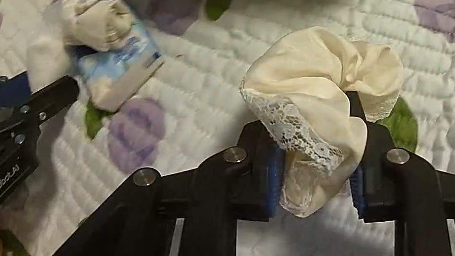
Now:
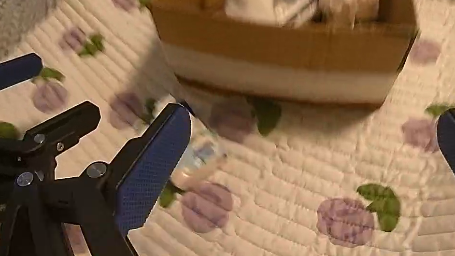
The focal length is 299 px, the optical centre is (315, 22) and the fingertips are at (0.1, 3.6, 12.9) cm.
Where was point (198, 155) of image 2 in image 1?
[121, 58]
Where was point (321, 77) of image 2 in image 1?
out of view
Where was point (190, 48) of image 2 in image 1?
out of view
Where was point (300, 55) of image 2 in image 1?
out of view
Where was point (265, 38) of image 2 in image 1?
out of view
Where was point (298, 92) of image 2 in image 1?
out of view
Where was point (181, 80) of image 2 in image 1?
out of view
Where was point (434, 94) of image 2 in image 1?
out of view
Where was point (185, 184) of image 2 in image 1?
[106, 102]
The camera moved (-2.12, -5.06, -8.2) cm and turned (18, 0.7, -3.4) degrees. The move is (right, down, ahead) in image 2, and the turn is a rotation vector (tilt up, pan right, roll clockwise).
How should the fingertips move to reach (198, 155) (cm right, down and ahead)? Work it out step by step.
Match in image 1: (121, 58)
Lens distortion: too large to triangulate
Depth ~ 21.1 cm
Right of the camera ~ -9.4 cm
Down from the camera ~ 10.8 cm
From the fingertips = (right, down, depth) - fingertips = (-9.4, 10.8, 21.1) - (0.1, 3.6, 12.9) = (-9.5, 7.2, 8.2) cm
Between the fingers? no
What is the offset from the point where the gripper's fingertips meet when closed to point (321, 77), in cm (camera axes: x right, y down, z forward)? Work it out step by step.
Match in image 1: out of view, so can't triangulate
Depth ~ 24.2 cm
Right of the camera = (x - centre x) * depth / focal length = (321 - 315) * 24.2 / 299 = 0.5 cm
Down from the camera = (y - centre y) * depth / focal length = (77 - 22) * 24.2 / 299 = 4.5 cm
From the fingertips = (right, down, depth) - fingertips = (0.5, 4.5, 24.2) - (0.1, 3.6, 12.9) = (0.4, 0.9, 11.3) cm
Between the fingers? no
